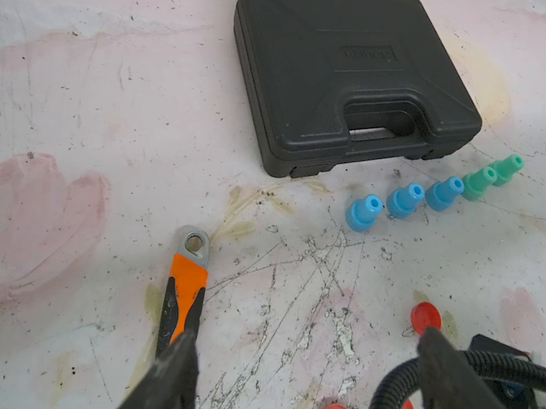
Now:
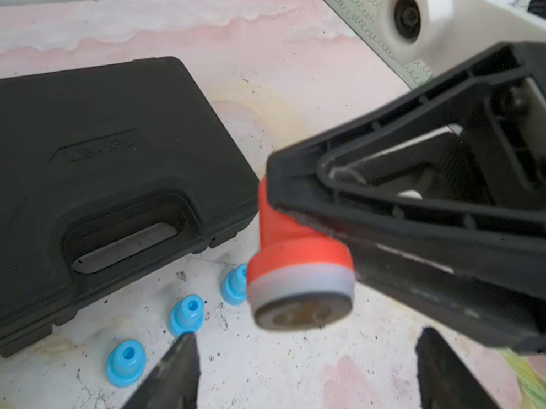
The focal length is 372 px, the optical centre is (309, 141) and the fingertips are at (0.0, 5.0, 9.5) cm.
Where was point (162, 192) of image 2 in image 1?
[405, 100]
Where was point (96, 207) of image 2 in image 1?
[365, 94]
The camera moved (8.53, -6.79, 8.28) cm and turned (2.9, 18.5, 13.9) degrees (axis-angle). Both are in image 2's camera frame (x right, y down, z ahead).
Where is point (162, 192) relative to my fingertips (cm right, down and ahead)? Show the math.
In image 1: (405, 100)
Lens distortion: small
Without the rotation = (405, 100) rotated by (-2.9, -18.5, -13.9) degrees = (274, 113)
Shift in x = 274 - 162 = 112 px
Pixels from centre = 274 - 309 = -35 px
Depth = (focal length · move right - pixels from centre · move ahead) / shift = (372 · 8.53 - (-35) · 8.28) / 112 = (3173.16 - (-289.8)) / 112 = 3462.96 / 112 = 30.9 cm
Right of the camera ≈ -12.2 cm
Down from the camera ≈ 4.0 cm
Offset = (right, down, depth) - fingertips = (-12.2, 4.0, 30.9) - (0.0, 5.0, 9.5) = (-12.2, -1.0, 21.4) cm
If I closed now, would that point be between the fingertips? no
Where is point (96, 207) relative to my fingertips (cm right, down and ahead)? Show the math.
In image 1: (365, 94)
Lens distortion: small
Without the rotation = (365, 94) rotated by (-2.9, -18.5, -13.9) degrees = (234, 115)
Shift in x = 234 - 96 = 138 px
Pixels from centre = 234 - 309 = -75 px
Depth = (focal length · move right - pixels from centre · move ahead) / shift = (372 · 8.53 - (-75) · 8.28) / 138 = (3173.16 - (-621)) / 138 = 3794.16 / 138 = 27.5 cm
Right of the camera ≈ -15.8 cm
Down from the camera ≈ 4.6 cm
Offset = (right, down, depth) - fingertips = (-15.8, 4.6, 27.5) - (0.0, 5.0, 9.5) = (-15.8, -0.4, 18.0) cm
If I closed now, would that point be between the fingertips? no
